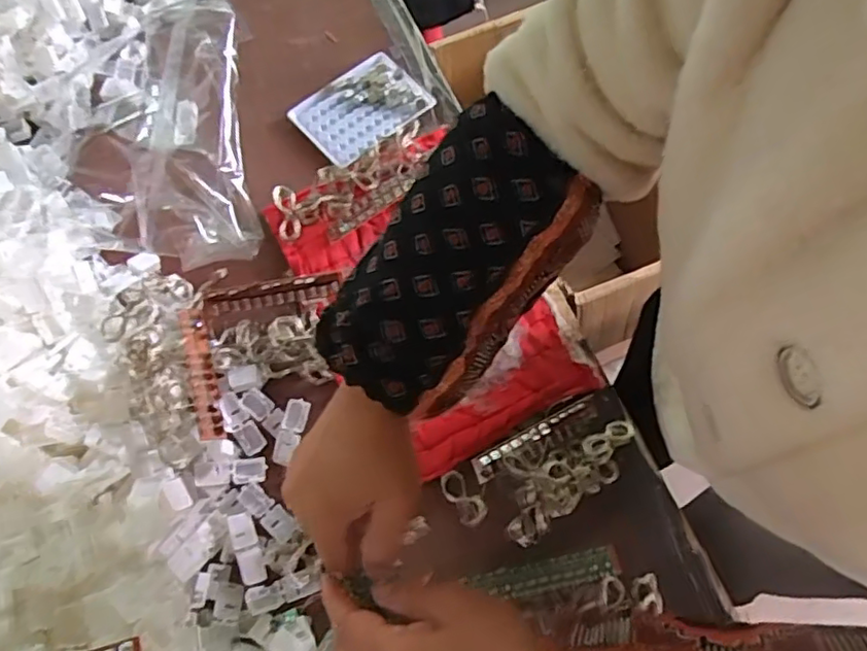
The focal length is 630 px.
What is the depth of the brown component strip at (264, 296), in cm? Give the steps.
Opposite edges: (203, 303), (340, 286)
Real size ~ 12.4 cm
Size in the image = sqrt((340 - 203)**2 + (303 - 286)**2) = 138 px
Distance from the camera = focal length * real size / size in the image = 630 * 12.4 / 138 = 56.6 cm
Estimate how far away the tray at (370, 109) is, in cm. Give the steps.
Opposite edges: (311, 142), (411, 76)
Real size ~ 12.6 cm
Size in the image = sqrt((411 - 311)**2 + (142 - 76)**2) = 120 px
Distance from the camera = focal length * real size / size in the image = 630 * 12.6 / 120 = 66.2 cm
